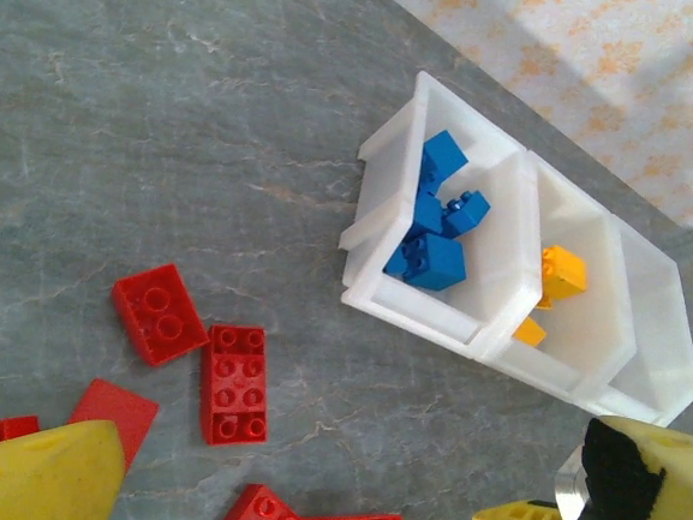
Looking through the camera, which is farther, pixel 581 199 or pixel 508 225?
pixel 581 199

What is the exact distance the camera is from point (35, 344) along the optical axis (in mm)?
226

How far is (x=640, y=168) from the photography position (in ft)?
2.374

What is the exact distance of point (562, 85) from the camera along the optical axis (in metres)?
0.622

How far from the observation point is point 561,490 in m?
0.198

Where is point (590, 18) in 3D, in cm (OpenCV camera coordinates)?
(28.0, -27.7, 54.4)

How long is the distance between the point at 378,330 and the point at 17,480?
291 millimetres

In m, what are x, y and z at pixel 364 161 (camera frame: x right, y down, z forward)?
(0.015, -0.083, 0.403)

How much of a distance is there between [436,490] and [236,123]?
11.69 inches

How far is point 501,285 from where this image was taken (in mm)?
350

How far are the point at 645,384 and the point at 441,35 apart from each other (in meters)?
0.444

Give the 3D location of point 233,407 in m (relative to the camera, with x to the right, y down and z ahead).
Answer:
(-0.060, 0.079, 0.250)

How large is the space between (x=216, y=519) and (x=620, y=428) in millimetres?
225

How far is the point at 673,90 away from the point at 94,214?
68.6 centimetres

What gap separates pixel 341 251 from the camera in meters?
0.354

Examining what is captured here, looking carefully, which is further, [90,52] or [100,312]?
[90,52]

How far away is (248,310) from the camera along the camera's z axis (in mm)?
295

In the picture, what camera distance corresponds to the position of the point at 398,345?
0.352 meters

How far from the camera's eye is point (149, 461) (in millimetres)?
235

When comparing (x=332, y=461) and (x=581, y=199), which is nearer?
(x=332, y=461)

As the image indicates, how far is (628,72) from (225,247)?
0.570m

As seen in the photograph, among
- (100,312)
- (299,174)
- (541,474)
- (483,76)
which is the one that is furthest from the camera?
(483,76)

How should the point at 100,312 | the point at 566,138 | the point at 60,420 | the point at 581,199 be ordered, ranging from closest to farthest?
1. the point at 60,420
2. the point at 100,312
3. the point at 581,199
4. the point at 566,138
